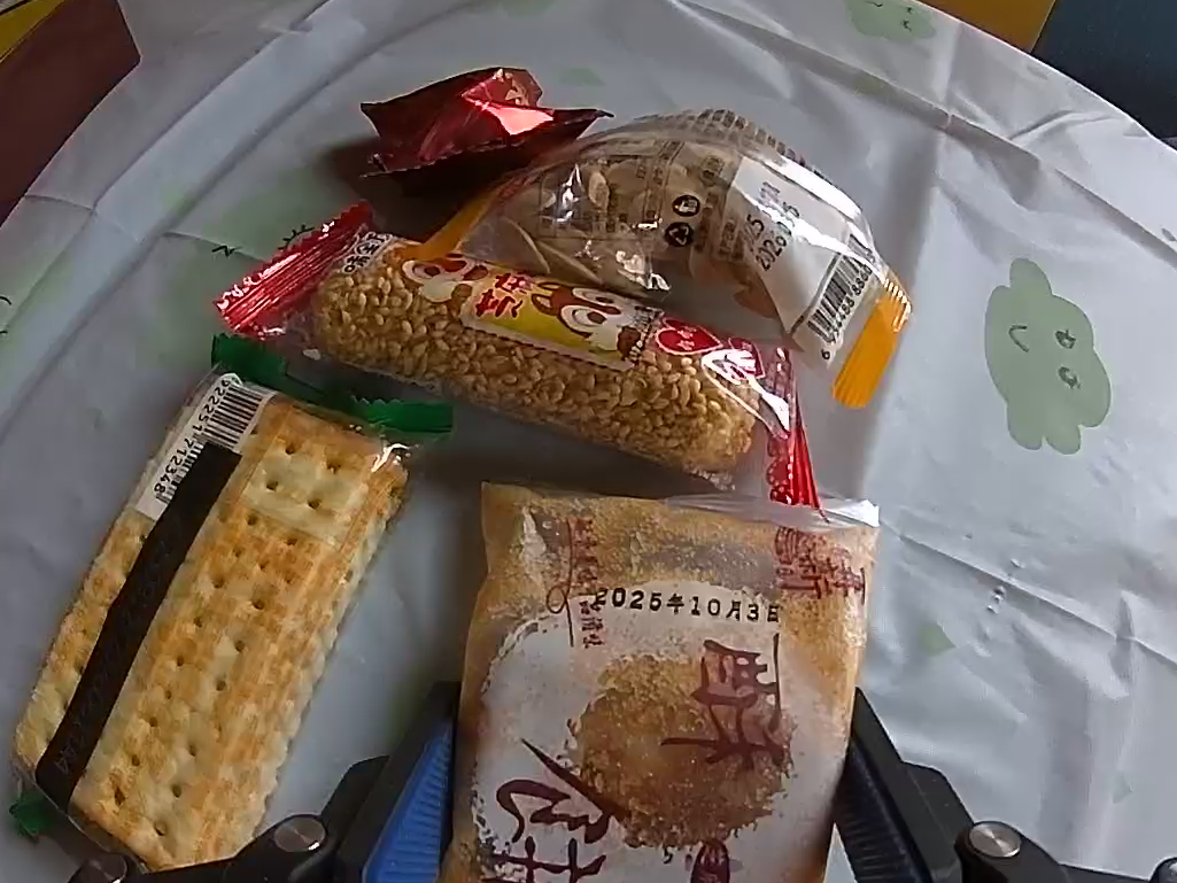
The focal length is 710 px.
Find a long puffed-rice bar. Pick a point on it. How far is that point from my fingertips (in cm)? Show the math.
Where the fingertips would meet: pixel (651, 704), depth ≈ 12.9 cm
Long puffed-rice bar: pixel (594, 364), depth ≈ 12.1 cm
Ahead = object depth - fingertip depth = 12.1 - 12.9 = -0.8 cm
Right of the fingertips ≈ -1.0 cm
Down from the fingertips ≈ -6.2 cm
Total distance = sqrt(ahead^2 + right^2 + down^2) = sqrt((-0.8)^2 + (-1.0)^2 + (-6.2)^2) = 6.3 cm
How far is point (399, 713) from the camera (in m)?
0.117
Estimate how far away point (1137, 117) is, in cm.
56.9
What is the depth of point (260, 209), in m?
0.160
